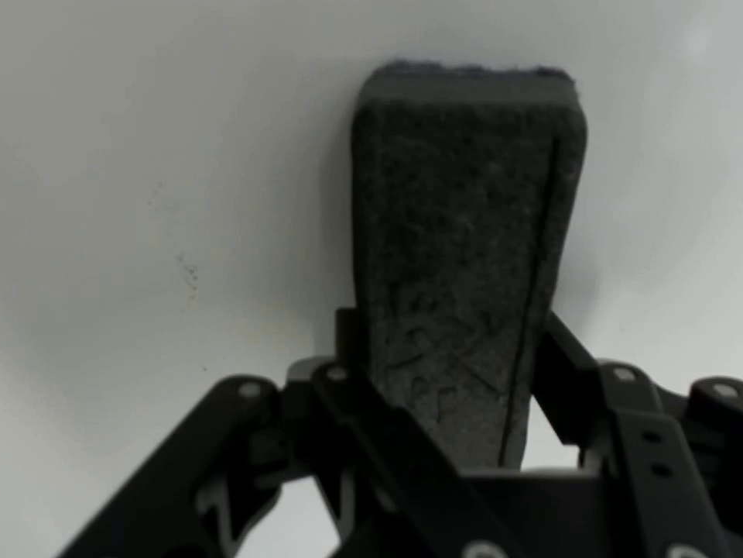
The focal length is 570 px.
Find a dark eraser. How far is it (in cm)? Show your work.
Location: (458, 216)
Edge pixels: (353, 262), (557, 272)
Size in pixels = √((557 - 353)² + (272 - 262)²) = 204 px
True size ≈ 4.8 cm
Distance from the camera = focal length · true size / size in pixels = 570 · 4.8 / 204 = 13.4 cm
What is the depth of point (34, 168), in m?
0.18
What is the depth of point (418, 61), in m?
0.15
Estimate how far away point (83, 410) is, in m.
0.23
